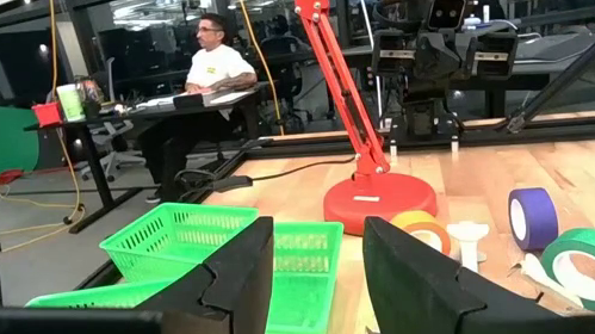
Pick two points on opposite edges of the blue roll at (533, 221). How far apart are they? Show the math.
True size ≈ 6.0 cm
Edge pixels: (529, 189), (537, 249)
Size in pixels = √((537 − 529)² + (249 − 189)²) = 61 px
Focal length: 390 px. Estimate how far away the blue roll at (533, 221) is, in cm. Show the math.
Depth = focal length × true size ÷ size in pixels = 390 × 6.0 ÷ 61 = 38.4 cm
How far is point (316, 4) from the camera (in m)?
0.504
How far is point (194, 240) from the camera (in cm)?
50.4
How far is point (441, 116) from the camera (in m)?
0.722
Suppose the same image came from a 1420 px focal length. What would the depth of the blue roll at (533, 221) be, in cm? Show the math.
Depth = focal length × true size ÷ size in pixels = 1420 × 6.0 ÷ 61 = 139.7 cm
